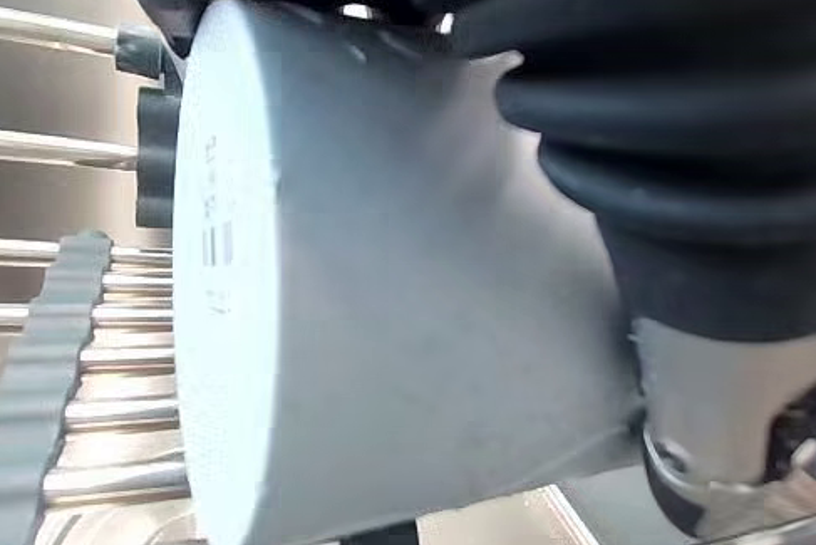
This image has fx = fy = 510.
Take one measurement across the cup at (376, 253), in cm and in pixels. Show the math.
Real size ≈ 7.4 cm
Opposite edges: (328, 16), (429, 513)
Size in pixels = √((429 - 328)² + (513 - 16)²) = 507 px
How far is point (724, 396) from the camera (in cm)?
6.9
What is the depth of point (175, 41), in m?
0.102
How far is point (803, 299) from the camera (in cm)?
6.0
